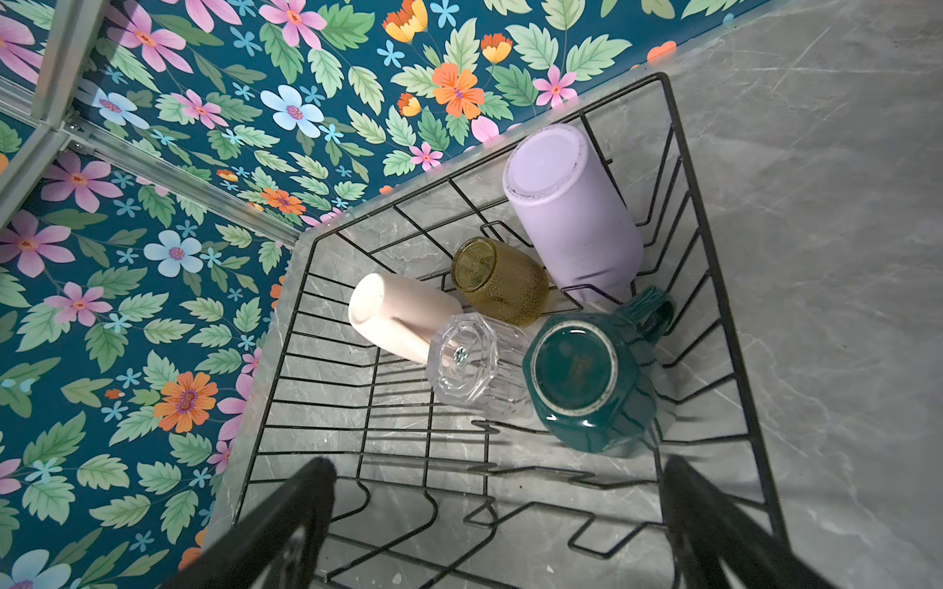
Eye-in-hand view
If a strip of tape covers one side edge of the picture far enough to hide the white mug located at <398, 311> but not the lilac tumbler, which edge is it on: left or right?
Left.

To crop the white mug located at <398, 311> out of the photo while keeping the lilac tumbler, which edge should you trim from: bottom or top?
Bottom.

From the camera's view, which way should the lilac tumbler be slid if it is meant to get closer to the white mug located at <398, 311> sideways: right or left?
Left.

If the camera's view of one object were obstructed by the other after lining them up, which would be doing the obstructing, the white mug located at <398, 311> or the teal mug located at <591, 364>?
The teal mug.

